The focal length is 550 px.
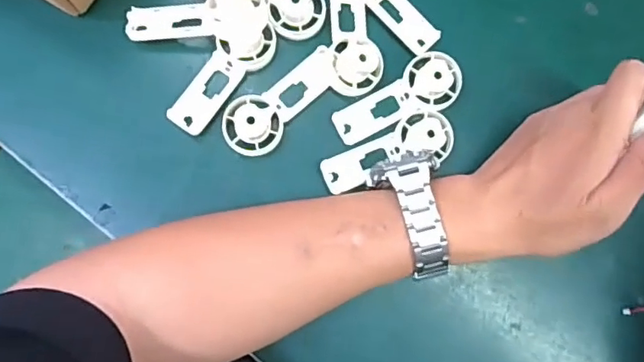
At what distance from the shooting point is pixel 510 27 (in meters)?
0.403

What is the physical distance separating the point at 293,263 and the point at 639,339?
0.263m

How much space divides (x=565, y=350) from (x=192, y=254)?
0.268m

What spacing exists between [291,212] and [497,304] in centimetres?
16.4

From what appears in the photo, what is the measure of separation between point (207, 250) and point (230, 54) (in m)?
0.142

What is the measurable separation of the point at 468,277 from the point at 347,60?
0.173m

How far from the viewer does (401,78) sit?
15.16 inches

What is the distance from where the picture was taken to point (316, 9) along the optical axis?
0.385m

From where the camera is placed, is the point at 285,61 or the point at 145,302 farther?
the point at 285,61

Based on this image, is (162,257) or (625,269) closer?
(162,257)

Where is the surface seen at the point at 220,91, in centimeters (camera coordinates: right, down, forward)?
(-7.0, -6.2, 38.3)

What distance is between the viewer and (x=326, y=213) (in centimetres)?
33.8

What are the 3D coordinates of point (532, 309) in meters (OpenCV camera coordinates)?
(0.149, 0.091, 0.384)

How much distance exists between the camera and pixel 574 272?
0.385 metres

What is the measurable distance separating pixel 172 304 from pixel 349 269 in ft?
0.330

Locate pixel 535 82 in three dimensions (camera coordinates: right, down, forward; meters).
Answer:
(0.158, -0.073, 0.403)

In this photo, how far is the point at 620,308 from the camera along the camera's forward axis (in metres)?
0.386

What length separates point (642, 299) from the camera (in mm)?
388

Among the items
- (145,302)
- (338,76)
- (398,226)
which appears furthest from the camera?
(338,76)

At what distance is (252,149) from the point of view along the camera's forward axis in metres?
0.374

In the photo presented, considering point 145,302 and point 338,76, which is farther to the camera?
point 338,76

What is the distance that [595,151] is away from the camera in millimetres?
305

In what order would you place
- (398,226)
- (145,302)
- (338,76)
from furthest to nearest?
(338,76), (398,226), (145,302)
